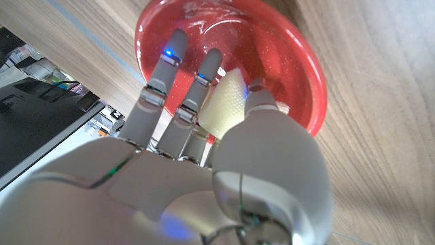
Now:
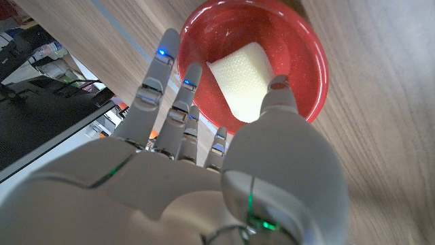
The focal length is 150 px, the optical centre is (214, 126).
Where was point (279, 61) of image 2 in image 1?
[266, 64]
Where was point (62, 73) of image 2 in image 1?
[49, 73]
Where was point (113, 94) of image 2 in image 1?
[98, 97]
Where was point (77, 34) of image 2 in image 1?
[43, 36]
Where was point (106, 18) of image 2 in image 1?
[67, 18]
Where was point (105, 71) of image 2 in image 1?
[84, 75]
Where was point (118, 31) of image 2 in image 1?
[84, 33]
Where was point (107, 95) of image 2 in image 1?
[93, 98]
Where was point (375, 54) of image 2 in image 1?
[390, 58]
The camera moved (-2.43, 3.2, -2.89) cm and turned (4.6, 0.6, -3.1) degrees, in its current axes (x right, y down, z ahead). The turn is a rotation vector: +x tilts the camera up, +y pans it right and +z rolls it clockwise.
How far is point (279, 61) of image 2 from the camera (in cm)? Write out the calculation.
Same point in image 1: (266, 64)
Lens distortion: small, but non-square pixels can throw off triangulation
Depth ≈ 17.5 cm
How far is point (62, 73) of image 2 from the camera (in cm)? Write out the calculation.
Same point in image 1: (49, 73)
Lens distortion: small
Without the rotation = (49, 73) rotated by (-4.6, -0.6, 3.1) degrees = (53, 77)
Shift in x = 53 - 62 = -9 px, too small to triangulate
Depth ≈ 86.2 cm
